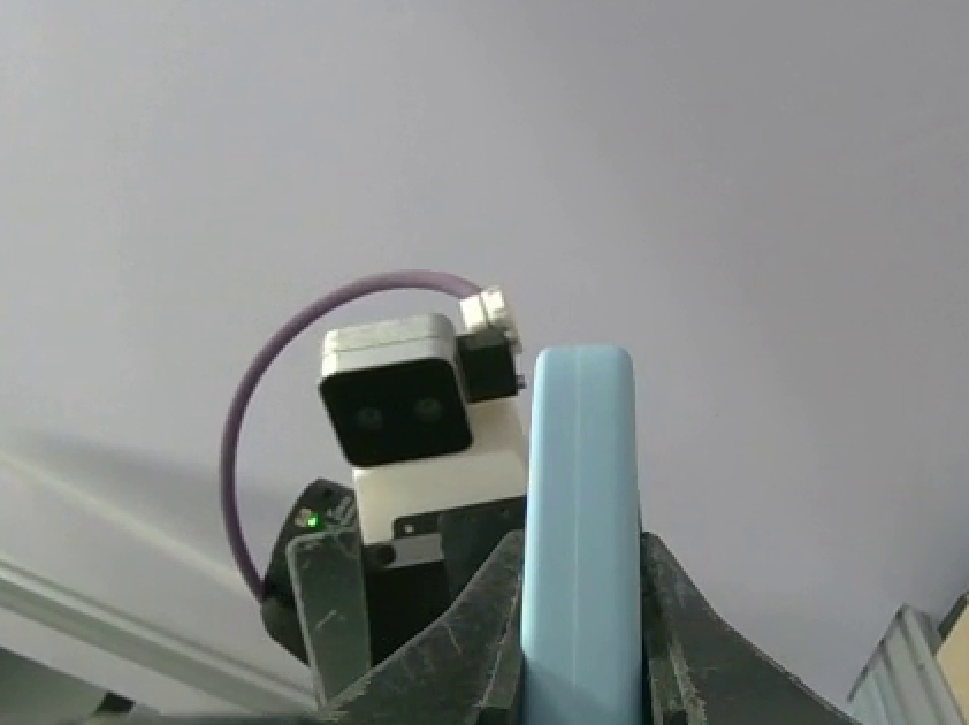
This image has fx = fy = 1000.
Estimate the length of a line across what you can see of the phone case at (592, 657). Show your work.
True size ~ 1.1 cm
Edge pixels: (523, 657), (641, 657)
Size in the image = 641 - 523 = 118 px
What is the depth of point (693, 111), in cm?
71.2
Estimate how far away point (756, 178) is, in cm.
72.1
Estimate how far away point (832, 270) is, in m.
0.735
